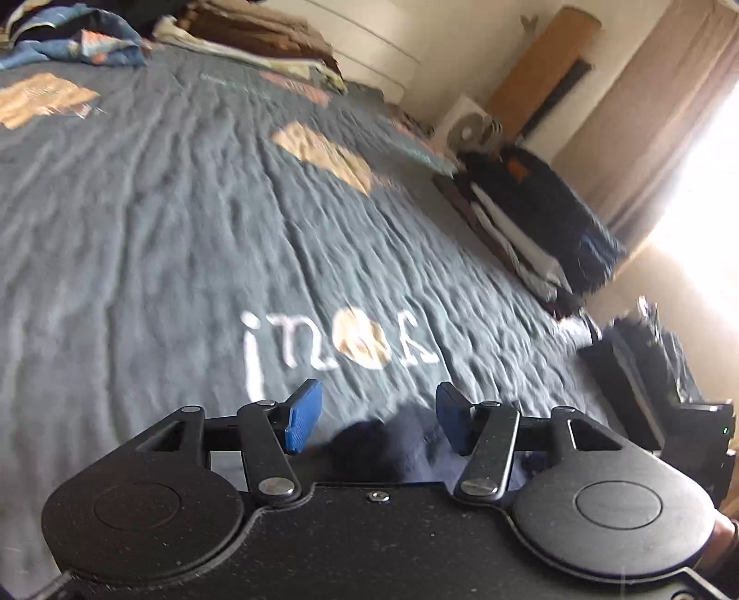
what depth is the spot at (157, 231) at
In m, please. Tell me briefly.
In camera coordinates, the spot at (157, 231) has a depth of 0.226 m.
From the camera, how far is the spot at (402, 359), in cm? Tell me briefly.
The range from the camera to the spot at (402, 359) is 28.1 cm.
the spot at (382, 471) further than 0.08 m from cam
Yep.
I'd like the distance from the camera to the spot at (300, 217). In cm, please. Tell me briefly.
In camera coordinates, the spot at (300, 217) has a depth of 33.8 cm.
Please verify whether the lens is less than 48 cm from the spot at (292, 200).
Yep.
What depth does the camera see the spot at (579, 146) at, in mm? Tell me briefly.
Seen from the camera, the spot at (579, 146) lies at a depth of 1388 mm.
